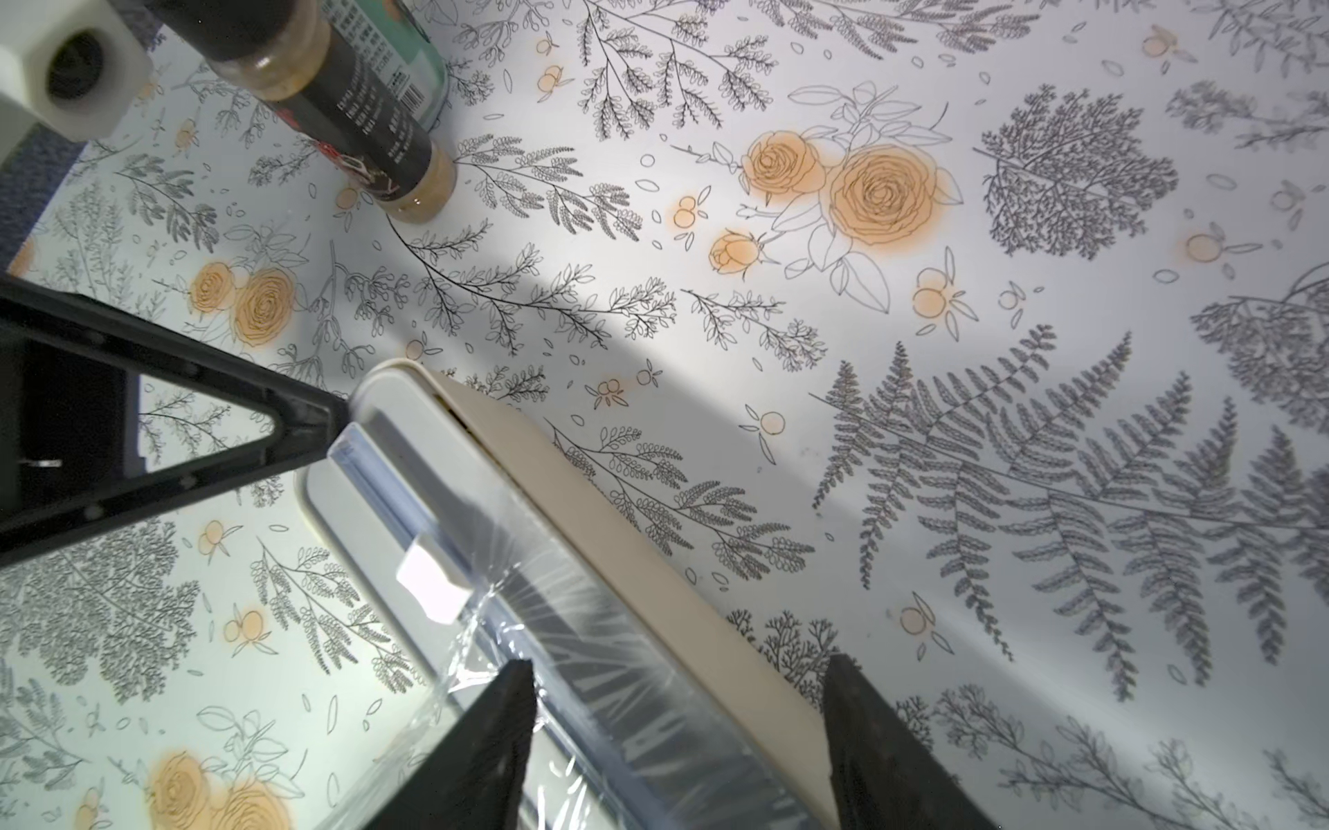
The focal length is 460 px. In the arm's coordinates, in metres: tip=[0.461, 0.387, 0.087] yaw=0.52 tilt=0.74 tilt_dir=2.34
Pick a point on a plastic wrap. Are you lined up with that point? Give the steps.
Plastic wrap: at (574, 648)
Spot straight below the gripper: (676, 680)
Error right in the picture ≈ -0.023 m
Error up in the picture ≈ 0.005 m
Picture right, in the arm's axes = (cos(yaw), sin(yaw)) = (cos(0.52), sin(0.52)) = (0.868, 0.497)
Picture up, in the arm's axes = (-sin(yaw), cos(yaw)) = (-0.497, 0.868)
Move = error right × picture right + error up × picture up = -0.023 × (0.868, 0.497) + 0.005 × (-0.497, 0.868) = (-0.022, -0.007) m
New position = tip + move = (0.461, 0.387) + (-0.022, -0.007) = (0.439, 0.380) m
Distance to move = √((-0.022)² + (-0.007)²) = 0.023 m
Lined up (within 0.02 m)? 0.023 ≥ 0.02, so no
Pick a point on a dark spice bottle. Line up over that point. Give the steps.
Dark spice bottle: at (347, 93)
Spot straight below the gripper: (676, 680)
Error right in the picture ≈ -0.124 m
Error up in the picture ≈ 0.172 m
Picture right, in the arm's axes = (cos(yaw), sin(yaw)) = (cos(0.52), sin(0.52)) = (0.868, 0.497)
Picture up, in the arm's axes = (-sin(yaw), cos(yaw)) = (-0.497, 0.868)
Move = error right × picture right + error up × picture up = -0.124 × (0.868, 0.497) + 0.172 × (-0.497, 0.868) = (-0.193, 0.088) m
New position = tip + move = (0.461, 0.387) + (-0.193, 0.088) = (0.268, 0.475) m
Distance to move = √((-0.193)² + 0.088²) = 0.212 m
Lined up already (within 0.02 m)? 0.212 ≥ 0.02, so no
